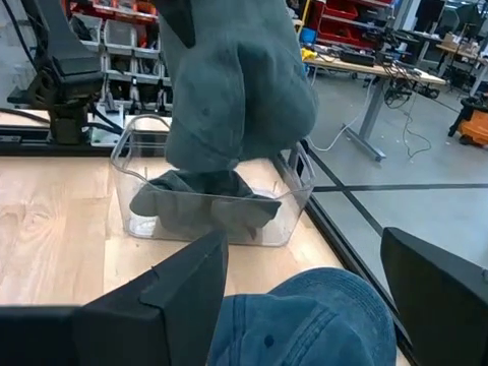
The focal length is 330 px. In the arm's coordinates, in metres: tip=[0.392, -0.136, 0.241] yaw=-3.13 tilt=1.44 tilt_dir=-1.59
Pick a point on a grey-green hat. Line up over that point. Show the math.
Grey-green hat: pixel (234, 93)
Going straight down, the gripper lands: below the picture
Offset right in the picture ~ -0.044 m
Offset up in the picture ~ 0.245 m
Picture right, in the arm's axes = (cos(yaw), sin(yaw)) = (cos(-3.13), sin(-3.13)) = (-1.000, -0.012)
Picture up, in the arm's axes = (-sin(yaw), cos(yaw)) = (0.012, -1.000)
Move = offset right * picture right + offset up * picture up = -0.044 * (-1.000, -0.012) + 0.245 * (0.012, -1.000) = (0.047, -0.244) m
Goal = tip + move = (0.392, -0.136) + (0.047, -0.244) = (0.439, -0.380) m
Length of the move = sqrt(0.047**2 + (-0.244)**2) = 0.248 m
Lined up already (within 0.02 m)? 0.248 >= 0.02, so no
